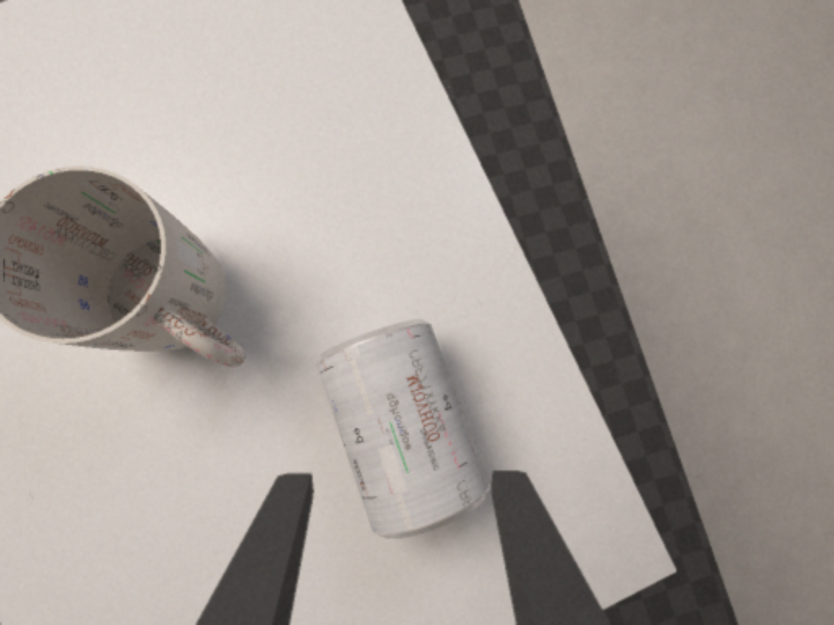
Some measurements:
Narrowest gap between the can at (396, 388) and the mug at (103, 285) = 4.2 centimetres
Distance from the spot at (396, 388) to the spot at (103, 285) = 21.9 centimetres
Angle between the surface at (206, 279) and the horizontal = 87°
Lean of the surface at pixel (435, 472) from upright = 77°
